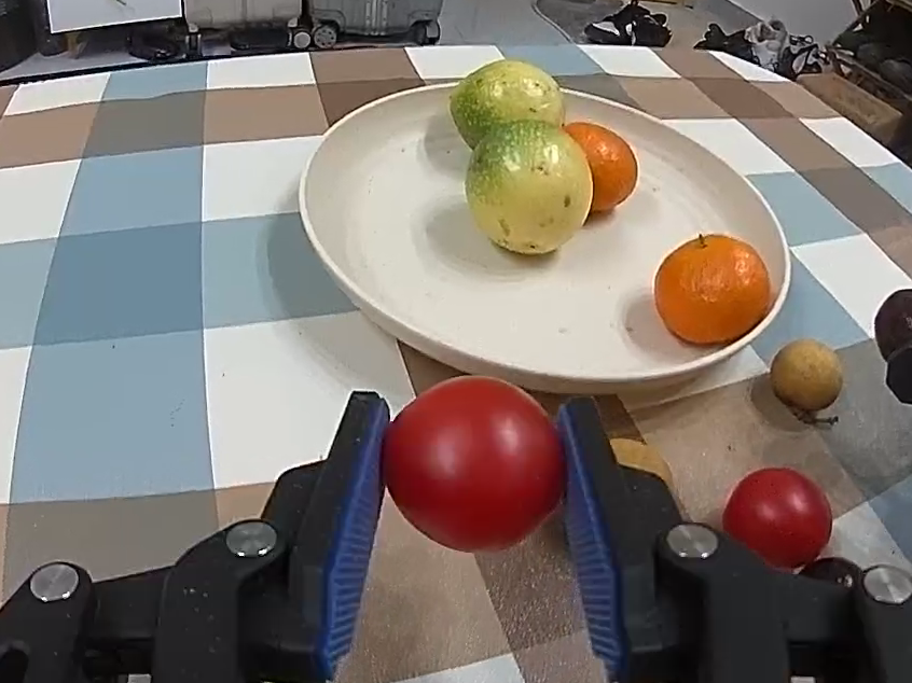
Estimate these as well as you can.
If each had a box made to fit it snugly and you swapped their boxes, which would not fit in its new box, the red tomato at (474, 468) or the green-yellow fruit at (528, 181)?
the green-yellow fruit
If someone subtracted the length of the green-yellow fruit at (528, 181) from the length of the red tomato at (474, 468) and got a negative number, did they make an error?
no
